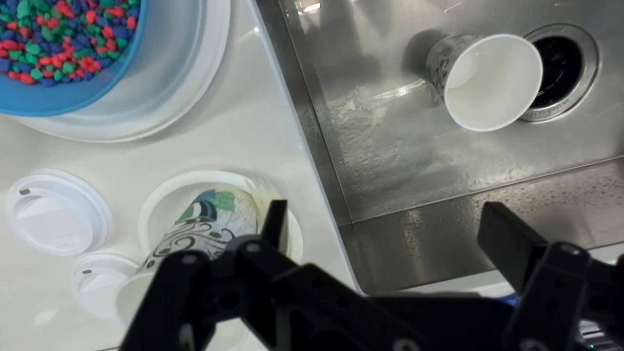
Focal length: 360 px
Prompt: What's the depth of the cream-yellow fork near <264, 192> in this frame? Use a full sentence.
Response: Relative to the camera, the cream-yellow fork near <264, 192> sits at a depth of 307 millimetres.

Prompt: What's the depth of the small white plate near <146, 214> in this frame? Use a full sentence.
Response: Relative to the camera, the small white plate near <146, 214> sits at a depth of 324 millimetres.

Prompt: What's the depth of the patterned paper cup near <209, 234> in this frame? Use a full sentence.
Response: Relative to the camera, the patterned paper cup near <209, 234> sits at a depth of 252 millimetres.

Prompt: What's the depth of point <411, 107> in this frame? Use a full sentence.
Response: Relative to the camera, point <411, 107> sits at a depth of 462 millimetres.

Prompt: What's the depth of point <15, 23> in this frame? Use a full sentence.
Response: Relative to the camera, point <15, 23> sits at a depth of 222 millimetres.

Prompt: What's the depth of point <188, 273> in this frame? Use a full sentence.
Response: Relative to the camera, point <188, 273> sits at a depth of 101 millimetres.

